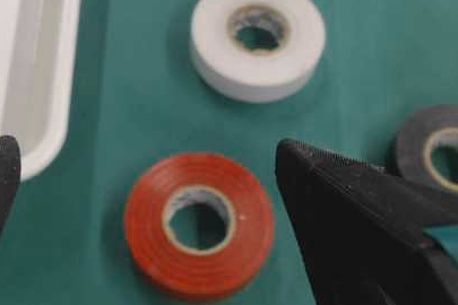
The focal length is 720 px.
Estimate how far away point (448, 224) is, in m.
0.104
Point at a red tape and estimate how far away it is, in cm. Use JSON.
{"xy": [195, 277], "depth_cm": 34.1}
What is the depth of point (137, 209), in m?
0.357
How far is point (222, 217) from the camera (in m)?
0.372
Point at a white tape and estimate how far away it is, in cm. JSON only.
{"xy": [262, 75], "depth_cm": 39.5}
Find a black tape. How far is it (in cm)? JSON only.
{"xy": [443, 125], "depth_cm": 38.4}
